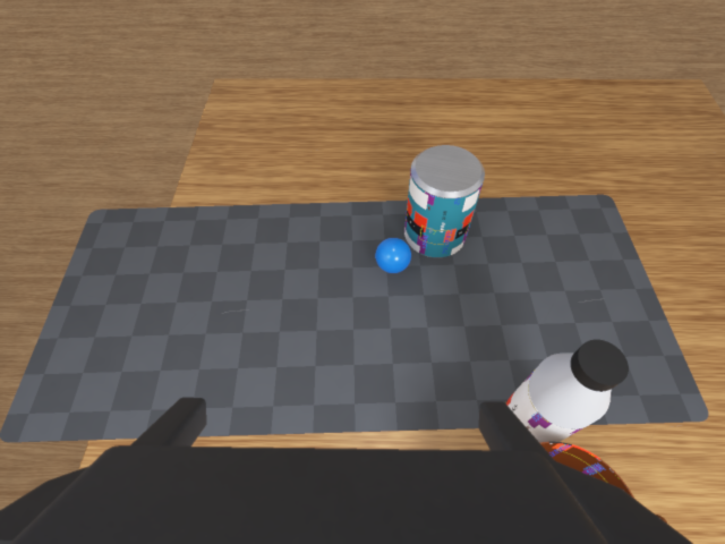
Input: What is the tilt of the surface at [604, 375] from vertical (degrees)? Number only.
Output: 90
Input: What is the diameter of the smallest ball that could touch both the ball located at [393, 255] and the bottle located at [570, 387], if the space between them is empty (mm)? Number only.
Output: 170
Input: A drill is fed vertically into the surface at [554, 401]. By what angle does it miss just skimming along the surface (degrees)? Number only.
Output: 22
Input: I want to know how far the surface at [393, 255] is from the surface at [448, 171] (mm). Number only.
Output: 103
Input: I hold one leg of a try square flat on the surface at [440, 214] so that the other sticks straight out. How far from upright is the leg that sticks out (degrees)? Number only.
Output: 90
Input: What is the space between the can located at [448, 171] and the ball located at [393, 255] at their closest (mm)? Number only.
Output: 12
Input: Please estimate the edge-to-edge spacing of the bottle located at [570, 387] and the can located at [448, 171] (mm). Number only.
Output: 171
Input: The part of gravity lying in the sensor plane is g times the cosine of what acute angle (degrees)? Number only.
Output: 57
